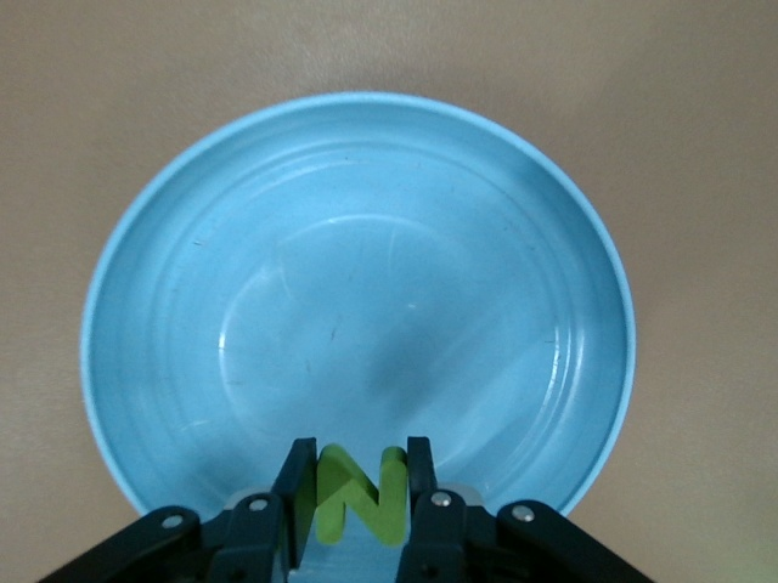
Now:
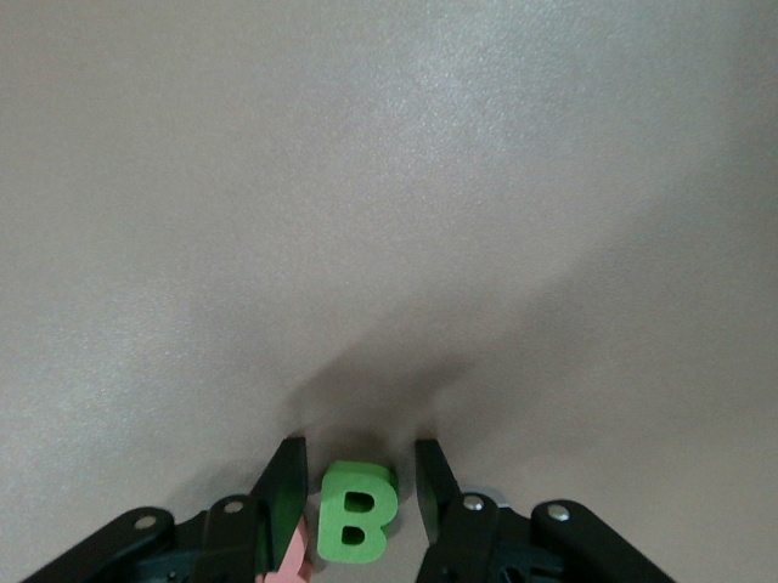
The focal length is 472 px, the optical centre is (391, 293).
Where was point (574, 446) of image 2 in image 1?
out of view
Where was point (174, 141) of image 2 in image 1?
out of view
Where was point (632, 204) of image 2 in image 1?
[34, 541]
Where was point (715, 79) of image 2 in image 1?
[64, 458]
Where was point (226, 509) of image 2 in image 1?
on the gripper
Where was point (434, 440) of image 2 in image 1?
on the gripper
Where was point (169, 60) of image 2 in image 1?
out of view
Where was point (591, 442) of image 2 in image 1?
out of view
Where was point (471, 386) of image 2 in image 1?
out of view
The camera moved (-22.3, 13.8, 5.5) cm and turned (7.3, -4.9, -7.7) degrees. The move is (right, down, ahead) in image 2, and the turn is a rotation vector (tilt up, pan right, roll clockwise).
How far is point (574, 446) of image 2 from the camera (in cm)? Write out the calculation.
Match in image 1: out of view, so can't triangulate
Depth by eye ≈ 15.2 cm
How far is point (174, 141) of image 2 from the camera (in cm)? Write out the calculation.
Match in image 1: out of view, so can't triangulate
Depth by eye ≈ 14.3 cm
